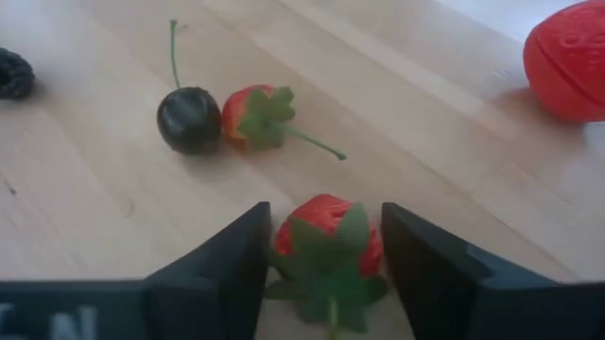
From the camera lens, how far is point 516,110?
0.440ft

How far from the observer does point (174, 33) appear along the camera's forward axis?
0.534 feet

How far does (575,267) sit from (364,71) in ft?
0.36

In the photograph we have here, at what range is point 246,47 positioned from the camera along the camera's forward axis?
0.16 m

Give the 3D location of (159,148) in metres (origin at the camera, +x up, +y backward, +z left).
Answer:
(0.009, -0.129, 0.060)

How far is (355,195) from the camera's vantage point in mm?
117

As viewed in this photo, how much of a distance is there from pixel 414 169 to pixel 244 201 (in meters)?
0.07

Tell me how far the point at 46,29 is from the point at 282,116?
0.15 meters

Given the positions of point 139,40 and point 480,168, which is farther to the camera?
point 139,40

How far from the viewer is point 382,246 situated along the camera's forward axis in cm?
10.4

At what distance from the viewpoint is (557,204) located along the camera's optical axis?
0.11 meters

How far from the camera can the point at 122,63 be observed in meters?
0.15

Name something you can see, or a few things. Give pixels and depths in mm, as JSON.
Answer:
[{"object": "small red strawberry", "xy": [325, 247], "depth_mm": 88}, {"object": "dark cherry", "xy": [189, 119], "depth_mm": 113}]

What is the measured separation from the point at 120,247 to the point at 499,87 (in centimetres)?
17.1

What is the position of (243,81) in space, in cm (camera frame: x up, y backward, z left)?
(4.2, -14.6, 2.8)

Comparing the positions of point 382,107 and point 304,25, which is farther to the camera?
point 304,25

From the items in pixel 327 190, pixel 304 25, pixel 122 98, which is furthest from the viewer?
pixel 304 25

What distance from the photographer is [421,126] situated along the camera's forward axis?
0.432ft
